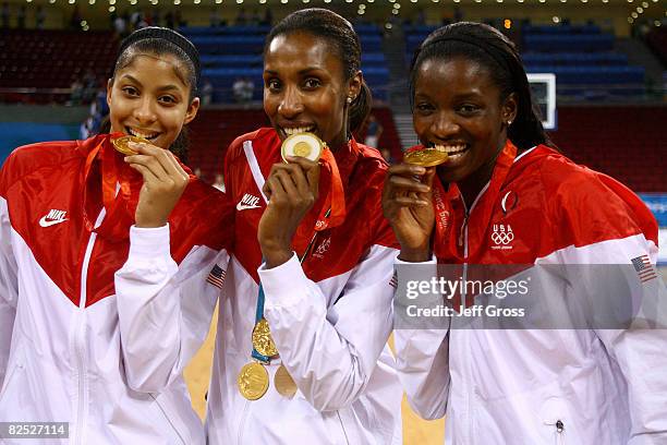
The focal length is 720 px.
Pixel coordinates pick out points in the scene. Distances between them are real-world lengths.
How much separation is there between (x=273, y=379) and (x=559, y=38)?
19.1 m

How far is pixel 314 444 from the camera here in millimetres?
1573

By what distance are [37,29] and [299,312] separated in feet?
65.3

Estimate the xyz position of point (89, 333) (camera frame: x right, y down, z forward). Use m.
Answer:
(-0.51, 0.23, 1.52)

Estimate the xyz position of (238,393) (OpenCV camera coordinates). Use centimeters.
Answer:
(-22, 39, 165)

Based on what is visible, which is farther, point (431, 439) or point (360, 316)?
point (431, 439)

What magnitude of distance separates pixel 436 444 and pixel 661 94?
44.6ft

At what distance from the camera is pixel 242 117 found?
593 inches

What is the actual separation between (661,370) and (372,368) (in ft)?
1.89

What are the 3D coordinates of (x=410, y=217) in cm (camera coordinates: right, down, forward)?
(16, -1, 149)

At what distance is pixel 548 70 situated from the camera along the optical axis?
54.5 feet

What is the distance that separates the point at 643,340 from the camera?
1.32m

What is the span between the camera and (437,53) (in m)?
1.54

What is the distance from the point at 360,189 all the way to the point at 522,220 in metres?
0.42

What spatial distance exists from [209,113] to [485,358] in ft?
47.0

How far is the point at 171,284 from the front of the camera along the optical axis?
4.93 ft

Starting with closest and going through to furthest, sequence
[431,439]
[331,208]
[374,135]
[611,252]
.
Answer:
1. [611,252]
2. [331,208]
3. [431,439]
4. [374,135]

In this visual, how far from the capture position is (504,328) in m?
1.47

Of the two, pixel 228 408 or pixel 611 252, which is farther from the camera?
pixel 228 408

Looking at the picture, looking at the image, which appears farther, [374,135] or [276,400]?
[374,135]

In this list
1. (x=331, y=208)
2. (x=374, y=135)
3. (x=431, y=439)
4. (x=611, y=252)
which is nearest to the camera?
(x=611, y=252)

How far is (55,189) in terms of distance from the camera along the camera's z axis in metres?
1.65

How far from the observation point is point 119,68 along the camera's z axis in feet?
5.62
